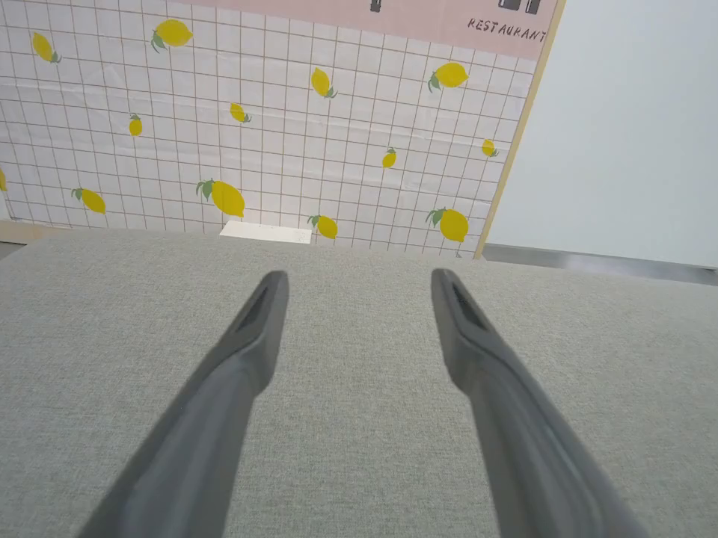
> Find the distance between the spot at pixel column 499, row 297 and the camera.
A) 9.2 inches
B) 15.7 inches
B)
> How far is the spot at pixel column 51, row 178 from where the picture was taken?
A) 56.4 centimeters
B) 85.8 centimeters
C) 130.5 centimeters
B)
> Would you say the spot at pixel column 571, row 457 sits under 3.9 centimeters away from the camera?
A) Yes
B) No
B)
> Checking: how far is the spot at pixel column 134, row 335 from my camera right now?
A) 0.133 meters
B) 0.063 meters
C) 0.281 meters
C)
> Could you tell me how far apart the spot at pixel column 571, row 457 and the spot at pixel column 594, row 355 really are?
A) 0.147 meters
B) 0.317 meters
B)
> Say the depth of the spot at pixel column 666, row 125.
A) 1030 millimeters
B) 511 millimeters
A)
